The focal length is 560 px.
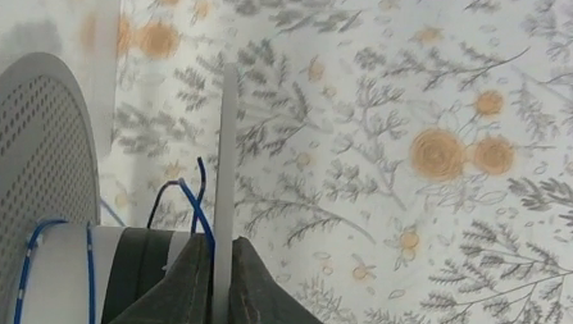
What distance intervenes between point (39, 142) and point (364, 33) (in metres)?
0.308

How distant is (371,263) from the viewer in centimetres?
40.0

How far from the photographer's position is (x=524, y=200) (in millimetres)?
418

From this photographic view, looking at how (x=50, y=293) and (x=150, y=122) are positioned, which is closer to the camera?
(x=50, y=293)

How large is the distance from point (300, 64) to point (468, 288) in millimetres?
201

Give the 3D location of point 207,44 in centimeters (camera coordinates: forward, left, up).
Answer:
(41.9, 6.1, 8.9)

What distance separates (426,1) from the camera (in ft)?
1.443

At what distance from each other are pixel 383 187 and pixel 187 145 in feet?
0.478

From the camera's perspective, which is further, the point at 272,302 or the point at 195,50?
the point at 195,50

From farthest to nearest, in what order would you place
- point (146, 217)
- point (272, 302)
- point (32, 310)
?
1. point (146, 217)
2. point (32, 310)
3. point (272, 302)

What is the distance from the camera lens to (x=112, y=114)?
40.2 cm

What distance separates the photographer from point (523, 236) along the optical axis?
41.3 centimetres

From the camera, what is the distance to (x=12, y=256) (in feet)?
0.502

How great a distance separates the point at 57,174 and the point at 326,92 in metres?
0.263

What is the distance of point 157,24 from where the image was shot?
419 mm

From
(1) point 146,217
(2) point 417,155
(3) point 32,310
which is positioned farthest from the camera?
(2) point 417,155

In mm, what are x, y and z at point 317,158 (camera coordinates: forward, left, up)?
(410, -21, 3)

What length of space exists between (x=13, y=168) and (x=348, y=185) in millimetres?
285

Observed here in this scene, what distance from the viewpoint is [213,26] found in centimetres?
42.2

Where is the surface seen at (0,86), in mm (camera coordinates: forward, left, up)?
(142, 77, 21)

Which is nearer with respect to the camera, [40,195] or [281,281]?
[40,195]

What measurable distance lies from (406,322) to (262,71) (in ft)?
0.684

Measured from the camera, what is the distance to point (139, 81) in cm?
40.9
